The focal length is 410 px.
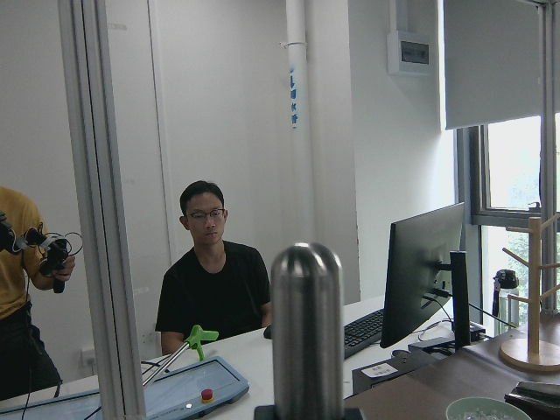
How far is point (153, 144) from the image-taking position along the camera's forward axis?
251.3 cm

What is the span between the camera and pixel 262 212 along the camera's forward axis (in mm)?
2875

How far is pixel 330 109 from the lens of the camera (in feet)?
8.15

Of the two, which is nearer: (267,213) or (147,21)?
(147,21)

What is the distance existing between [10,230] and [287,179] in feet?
6.49

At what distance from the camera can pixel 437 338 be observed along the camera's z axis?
1285 mm

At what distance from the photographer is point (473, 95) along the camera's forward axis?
8.059ft

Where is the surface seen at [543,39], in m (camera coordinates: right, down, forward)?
(0.757, -0.497, 1.163)

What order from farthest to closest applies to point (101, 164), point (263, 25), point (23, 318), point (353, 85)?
point (263, 25) → point (353, 85) → point (23, 318) → point (101, 164)

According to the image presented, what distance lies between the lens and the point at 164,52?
8.256ft

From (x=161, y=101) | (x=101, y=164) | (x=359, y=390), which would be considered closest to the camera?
(x=101, y=164)

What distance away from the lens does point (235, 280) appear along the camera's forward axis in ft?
5.69

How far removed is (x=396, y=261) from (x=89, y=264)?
2.212ft

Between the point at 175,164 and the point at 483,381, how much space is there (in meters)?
2.14

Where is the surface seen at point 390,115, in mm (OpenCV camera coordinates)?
(676, -597, 2496)

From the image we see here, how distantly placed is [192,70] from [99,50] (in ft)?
7.09

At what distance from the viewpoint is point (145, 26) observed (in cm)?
245.0

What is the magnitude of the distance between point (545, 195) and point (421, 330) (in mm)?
592

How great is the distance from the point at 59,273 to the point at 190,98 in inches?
62.29

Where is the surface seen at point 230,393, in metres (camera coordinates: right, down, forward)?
(-0.129, 0.469, 1.054)

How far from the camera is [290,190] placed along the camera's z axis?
2.86 meters

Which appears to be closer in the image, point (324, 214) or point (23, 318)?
point (23, 318)

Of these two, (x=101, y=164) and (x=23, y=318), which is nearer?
(x=101, y=164)
